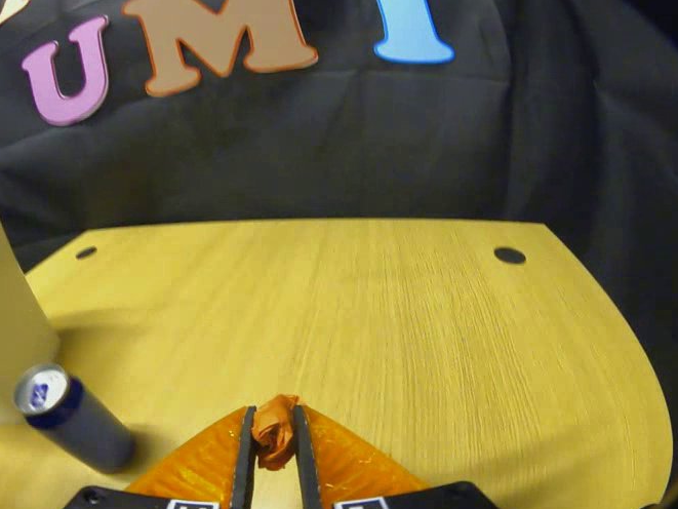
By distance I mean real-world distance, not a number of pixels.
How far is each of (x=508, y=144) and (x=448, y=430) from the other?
65.8 centimetres

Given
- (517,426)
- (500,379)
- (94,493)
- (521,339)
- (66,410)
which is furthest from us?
(521,339)

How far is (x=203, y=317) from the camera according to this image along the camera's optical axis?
1.163ft

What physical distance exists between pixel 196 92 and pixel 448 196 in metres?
0.580

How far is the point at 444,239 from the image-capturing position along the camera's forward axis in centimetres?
54.6

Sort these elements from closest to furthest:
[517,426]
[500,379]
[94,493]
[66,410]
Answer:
[94,493], [66,410], [517,426], [500,379]

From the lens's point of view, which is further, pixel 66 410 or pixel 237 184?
pixel 237 184

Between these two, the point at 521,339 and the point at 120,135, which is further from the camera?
the point at 120,135

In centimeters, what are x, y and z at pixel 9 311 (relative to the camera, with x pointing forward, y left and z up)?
(20.2, 30.7, -4.8)

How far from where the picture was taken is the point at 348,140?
0.657 m

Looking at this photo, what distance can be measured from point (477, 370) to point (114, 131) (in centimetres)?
84.3

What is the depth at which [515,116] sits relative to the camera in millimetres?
604

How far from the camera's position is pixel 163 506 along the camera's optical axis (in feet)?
0.165

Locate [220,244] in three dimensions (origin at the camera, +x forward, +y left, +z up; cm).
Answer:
(54.9, 19.9, 2.3)

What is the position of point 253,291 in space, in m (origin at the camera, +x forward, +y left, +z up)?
(0.405, 0.104, -0.051)

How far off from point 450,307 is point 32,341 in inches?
18.26

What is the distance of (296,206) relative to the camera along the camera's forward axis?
73.2 cm

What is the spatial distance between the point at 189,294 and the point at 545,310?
1.484ft

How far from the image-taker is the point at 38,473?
13.3 cm

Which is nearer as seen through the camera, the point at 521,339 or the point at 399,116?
the point at 521,339

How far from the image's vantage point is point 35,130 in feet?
1.835

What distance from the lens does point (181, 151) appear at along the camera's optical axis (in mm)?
657

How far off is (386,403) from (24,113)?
105.8 centimetres
